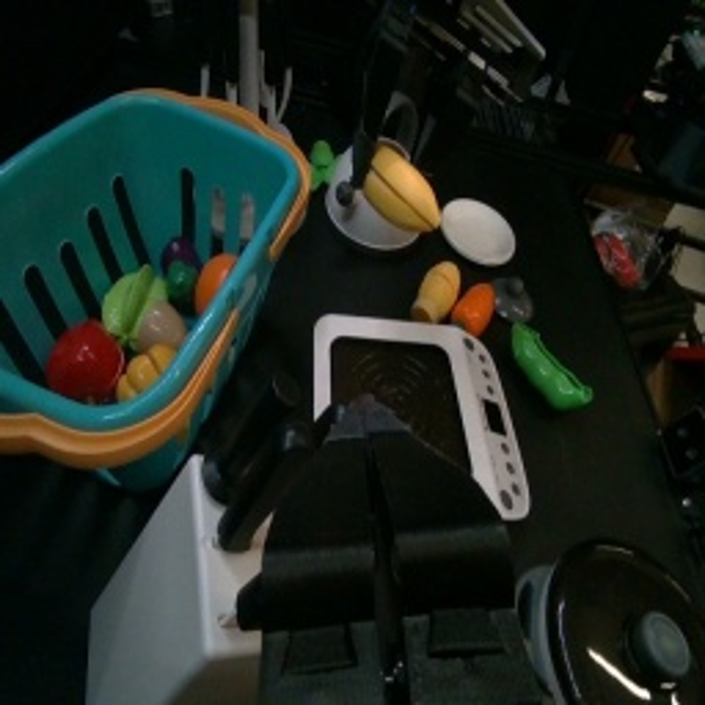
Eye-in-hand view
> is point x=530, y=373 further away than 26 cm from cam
Yes
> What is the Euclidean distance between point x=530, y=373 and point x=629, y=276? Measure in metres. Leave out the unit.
0.499
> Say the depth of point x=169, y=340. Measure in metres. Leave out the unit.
0.350
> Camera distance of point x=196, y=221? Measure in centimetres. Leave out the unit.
41.4
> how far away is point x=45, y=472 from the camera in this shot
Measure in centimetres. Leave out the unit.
31.8
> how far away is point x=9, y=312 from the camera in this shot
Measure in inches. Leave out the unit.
11.8
